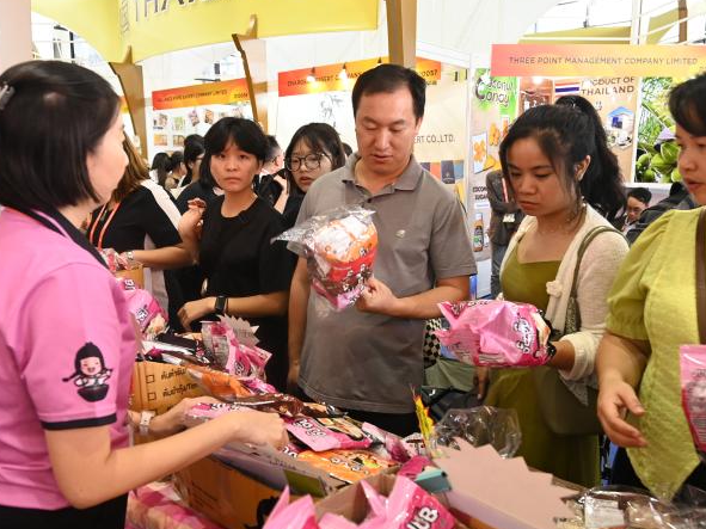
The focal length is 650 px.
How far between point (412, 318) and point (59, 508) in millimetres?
1141

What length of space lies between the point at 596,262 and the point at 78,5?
6888 mm

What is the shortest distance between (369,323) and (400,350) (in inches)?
5.4

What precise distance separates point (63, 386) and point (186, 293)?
239 centimetres

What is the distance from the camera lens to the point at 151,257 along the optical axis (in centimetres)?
265

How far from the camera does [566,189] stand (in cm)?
173

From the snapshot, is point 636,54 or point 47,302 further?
point 636,54

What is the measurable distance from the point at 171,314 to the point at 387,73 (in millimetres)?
2121

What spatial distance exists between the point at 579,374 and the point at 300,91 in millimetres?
5280

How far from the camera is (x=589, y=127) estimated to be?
1.79m

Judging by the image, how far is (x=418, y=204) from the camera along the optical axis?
2.00 m

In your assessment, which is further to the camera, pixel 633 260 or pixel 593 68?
pixel 593 68

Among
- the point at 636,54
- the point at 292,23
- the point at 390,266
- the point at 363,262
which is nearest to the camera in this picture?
the point at 363,262

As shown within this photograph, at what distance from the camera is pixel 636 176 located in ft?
20.3

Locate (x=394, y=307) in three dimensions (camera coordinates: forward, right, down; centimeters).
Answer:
(180, 11, 12)

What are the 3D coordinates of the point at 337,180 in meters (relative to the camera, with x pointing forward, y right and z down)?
(2.13, -0.05, -0.27)

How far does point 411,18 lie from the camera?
3.50 metres

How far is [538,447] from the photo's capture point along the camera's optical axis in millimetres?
1787

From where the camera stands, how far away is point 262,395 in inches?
54.2

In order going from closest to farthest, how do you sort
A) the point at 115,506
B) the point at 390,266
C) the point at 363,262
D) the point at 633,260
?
the point at 115,506, the point at 633,260, the point at 363,262, the point at 390,266

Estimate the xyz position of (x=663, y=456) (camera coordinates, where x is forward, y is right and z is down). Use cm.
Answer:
(126, 60, 37)

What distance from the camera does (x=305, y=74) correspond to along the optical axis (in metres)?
6.35

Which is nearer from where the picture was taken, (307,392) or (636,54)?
(307,392)
